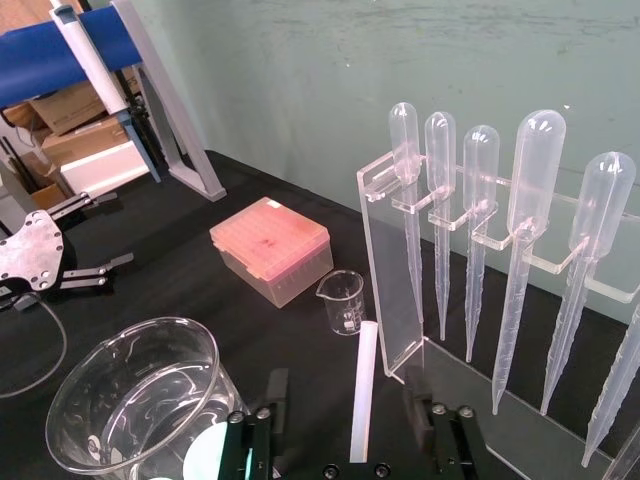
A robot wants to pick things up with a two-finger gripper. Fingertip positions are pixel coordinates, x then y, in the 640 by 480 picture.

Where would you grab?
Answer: [[333, 389], [400, 408]]

